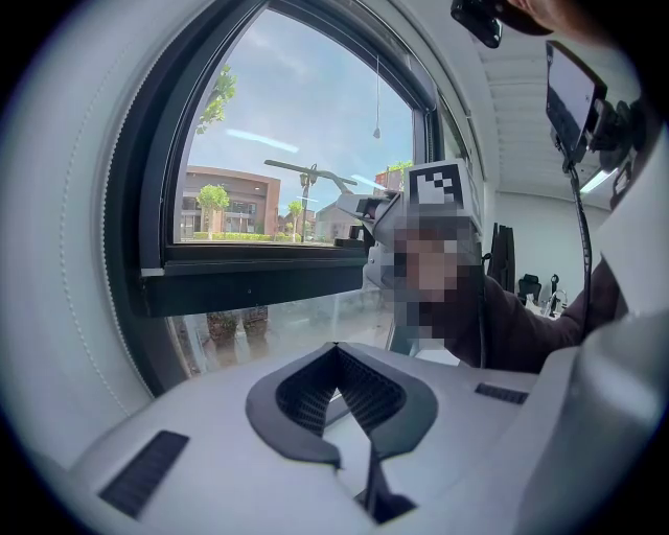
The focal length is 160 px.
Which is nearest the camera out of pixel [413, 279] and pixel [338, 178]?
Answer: pixel [413, 279]
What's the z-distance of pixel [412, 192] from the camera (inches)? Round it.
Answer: approx. 6 inches
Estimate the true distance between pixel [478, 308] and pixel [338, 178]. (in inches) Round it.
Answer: approx. 16 inches
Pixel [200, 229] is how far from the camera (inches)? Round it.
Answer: approx. 9 inches
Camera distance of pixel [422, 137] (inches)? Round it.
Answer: approx. 22 inches
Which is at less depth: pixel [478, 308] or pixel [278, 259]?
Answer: pixel [478, 308]
